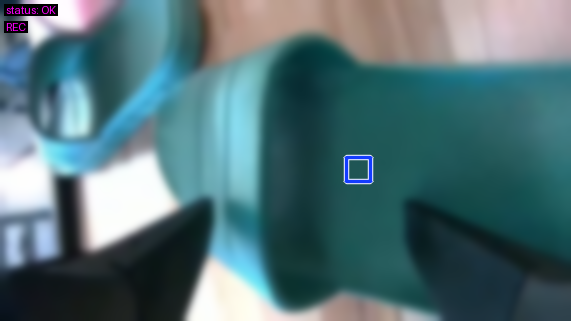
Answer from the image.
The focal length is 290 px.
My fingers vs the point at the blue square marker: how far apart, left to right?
Right 1.9 centimeters
